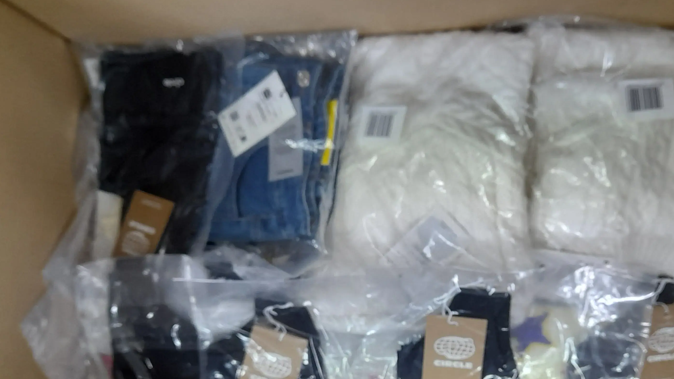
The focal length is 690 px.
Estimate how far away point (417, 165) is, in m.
0.75
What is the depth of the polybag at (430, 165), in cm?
77.8
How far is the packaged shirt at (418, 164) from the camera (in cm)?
77.8
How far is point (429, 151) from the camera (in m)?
0.75
